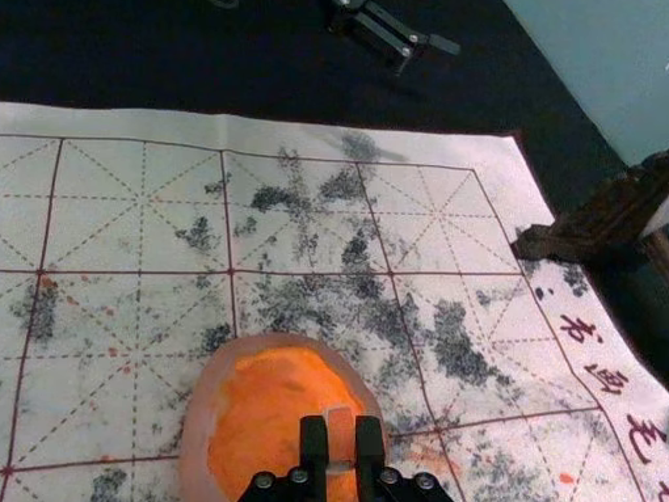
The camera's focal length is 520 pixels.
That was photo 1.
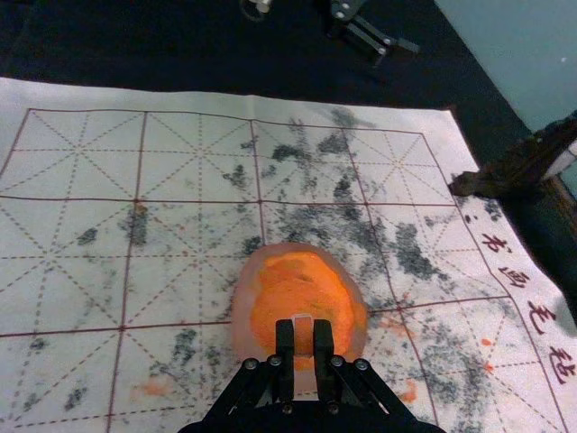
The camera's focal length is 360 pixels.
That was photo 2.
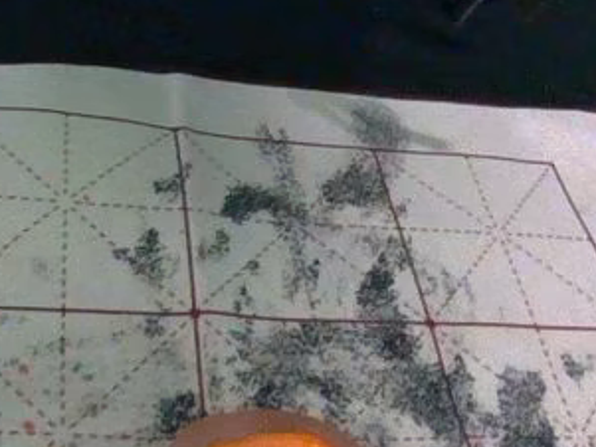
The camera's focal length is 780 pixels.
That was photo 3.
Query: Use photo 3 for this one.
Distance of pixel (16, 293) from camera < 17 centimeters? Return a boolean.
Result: false
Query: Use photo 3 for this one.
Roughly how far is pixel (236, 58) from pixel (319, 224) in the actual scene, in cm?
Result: That's roughly 10.9 centimeters.
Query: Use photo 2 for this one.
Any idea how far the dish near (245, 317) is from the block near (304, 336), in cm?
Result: 8.5 centimeters
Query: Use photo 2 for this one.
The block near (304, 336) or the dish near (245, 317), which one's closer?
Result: The block is nearer.
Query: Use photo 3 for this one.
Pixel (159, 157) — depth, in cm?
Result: Its depth is about 34.0 centimeters.
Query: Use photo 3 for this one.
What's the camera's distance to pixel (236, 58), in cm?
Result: Pixel (236, 58) sits about 40.1 centimeters away.
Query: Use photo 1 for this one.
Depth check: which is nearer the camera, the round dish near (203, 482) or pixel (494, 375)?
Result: The round dish near (203, 482) is in front.
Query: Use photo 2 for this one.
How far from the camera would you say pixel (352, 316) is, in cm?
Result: That's 24.3 centimeters.
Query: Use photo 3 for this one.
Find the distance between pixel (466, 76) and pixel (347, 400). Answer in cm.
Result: It's about 22.7 centimeters.
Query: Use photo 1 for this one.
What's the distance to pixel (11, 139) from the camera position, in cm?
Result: The depth is 30.9 centimeters.
